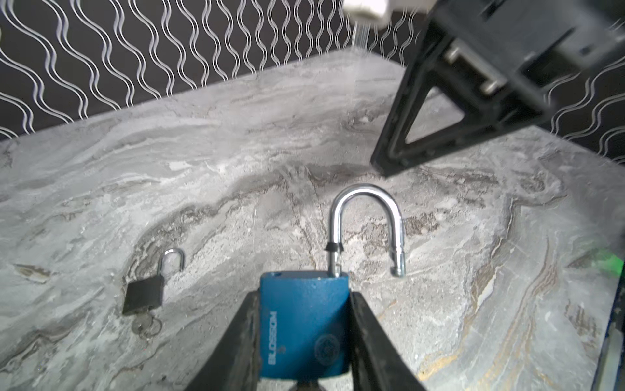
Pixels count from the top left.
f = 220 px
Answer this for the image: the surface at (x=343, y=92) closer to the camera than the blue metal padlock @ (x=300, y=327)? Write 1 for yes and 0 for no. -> 0
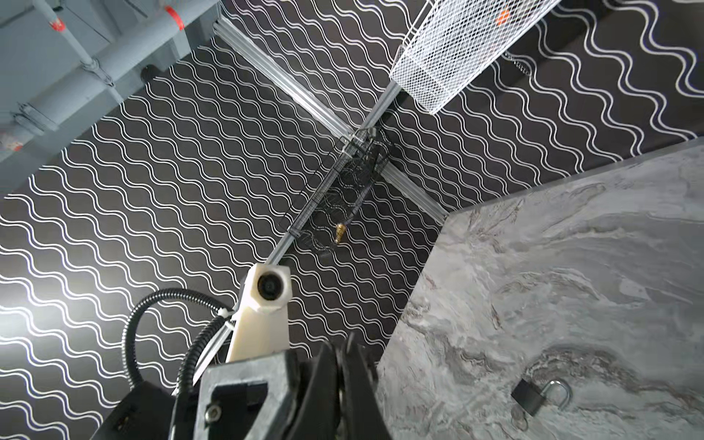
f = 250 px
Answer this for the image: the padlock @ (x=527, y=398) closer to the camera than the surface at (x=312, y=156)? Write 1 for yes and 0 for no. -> 1
